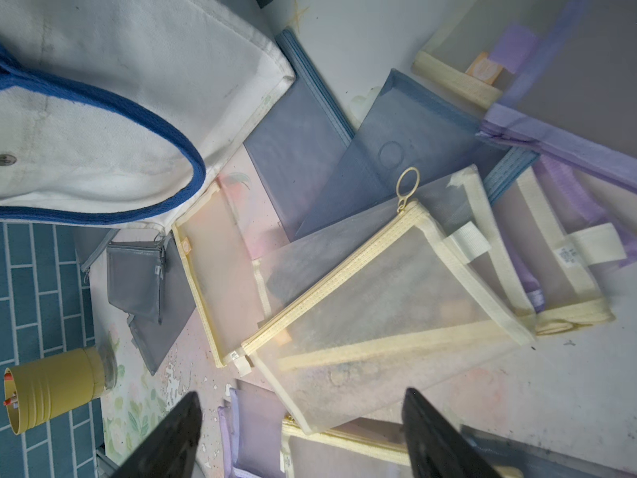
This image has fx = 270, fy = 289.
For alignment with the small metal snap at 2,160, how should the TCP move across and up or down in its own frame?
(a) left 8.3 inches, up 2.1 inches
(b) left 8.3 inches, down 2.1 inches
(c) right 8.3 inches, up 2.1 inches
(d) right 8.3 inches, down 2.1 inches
a
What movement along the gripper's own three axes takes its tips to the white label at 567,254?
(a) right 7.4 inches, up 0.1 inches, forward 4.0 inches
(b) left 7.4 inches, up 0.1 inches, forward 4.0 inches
a
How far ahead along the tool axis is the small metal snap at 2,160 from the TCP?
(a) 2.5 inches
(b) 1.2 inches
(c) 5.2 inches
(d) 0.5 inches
c
